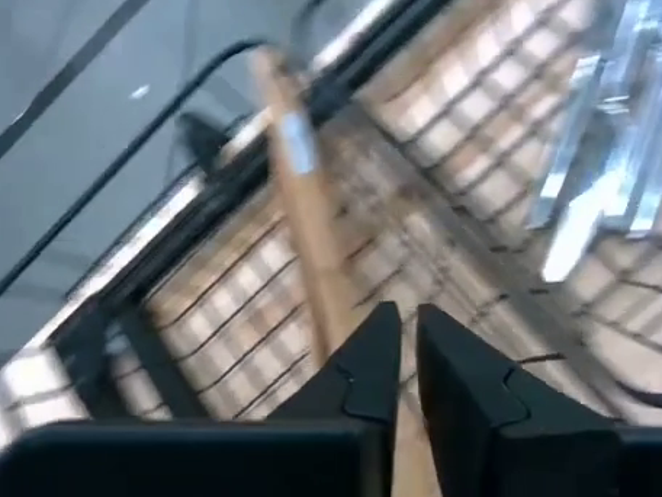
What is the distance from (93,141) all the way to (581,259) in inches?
65.85

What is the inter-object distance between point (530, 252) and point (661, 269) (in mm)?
72

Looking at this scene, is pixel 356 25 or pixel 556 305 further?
pixel 356 25

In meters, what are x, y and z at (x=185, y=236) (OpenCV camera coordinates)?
(-0.106, -0.009, 0.351)

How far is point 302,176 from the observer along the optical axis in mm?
275

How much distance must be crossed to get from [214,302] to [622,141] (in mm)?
289

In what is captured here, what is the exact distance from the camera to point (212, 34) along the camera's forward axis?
1.49 metres

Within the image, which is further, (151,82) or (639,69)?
(151,82)

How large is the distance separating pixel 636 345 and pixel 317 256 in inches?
7.43

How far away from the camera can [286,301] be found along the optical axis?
33.0 centimetres

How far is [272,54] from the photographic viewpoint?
29.4cm

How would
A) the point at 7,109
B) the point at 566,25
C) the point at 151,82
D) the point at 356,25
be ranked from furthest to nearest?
the point at 7,109
the point at 151,82
the point at 356,25
the point at 566,25

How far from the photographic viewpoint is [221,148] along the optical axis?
0.34m

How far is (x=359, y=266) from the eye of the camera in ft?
1.03

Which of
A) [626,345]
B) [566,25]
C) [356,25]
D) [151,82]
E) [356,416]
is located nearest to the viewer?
[356,416]

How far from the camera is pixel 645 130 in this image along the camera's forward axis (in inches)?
10.17

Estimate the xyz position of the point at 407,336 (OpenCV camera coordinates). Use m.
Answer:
(0.017, 0.020, 0.104)

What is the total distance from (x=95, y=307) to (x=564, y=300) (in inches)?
12.94

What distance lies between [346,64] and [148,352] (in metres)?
0.25

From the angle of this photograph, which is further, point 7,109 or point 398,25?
point 7,109

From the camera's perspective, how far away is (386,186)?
0.32 meters

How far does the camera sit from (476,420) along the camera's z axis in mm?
62

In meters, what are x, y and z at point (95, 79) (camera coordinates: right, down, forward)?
(-0.799, -0.575, 1.648)
